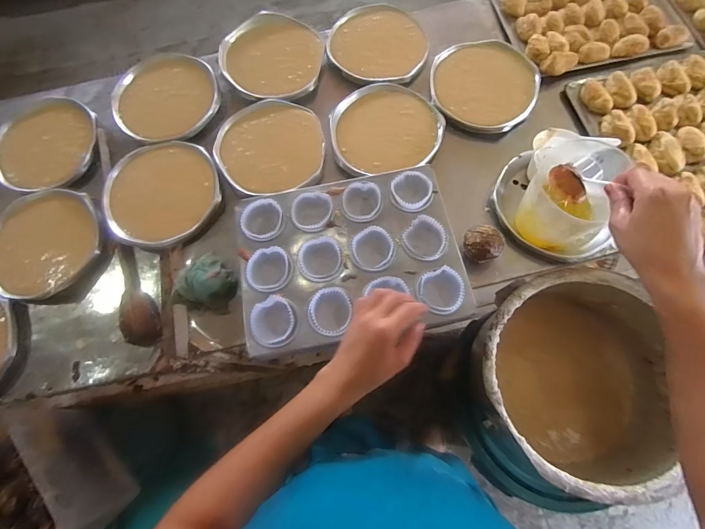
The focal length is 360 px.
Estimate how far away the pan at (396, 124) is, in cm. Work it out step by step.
Edge pixels: (329, 127), (444, 127)
Real size ≈ 21.0 cm
Apparent size = 444 - 329 = 115 px
Depth = focal length * real size / apparent size = 360 * 21.0 / 115 = 65.7 cm
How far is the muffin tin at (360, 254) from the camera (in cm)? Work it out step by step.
Edge pixels: (240, 291), (459, 249)
Real size ≈ 34.9 cm
Apparent size = sqrt((459 - 240)^2 + (291 - 249)^2) = 223 px
Depth = focal length * real size / apparent size = 360 * 34.9 / 223 = 56.3 cm
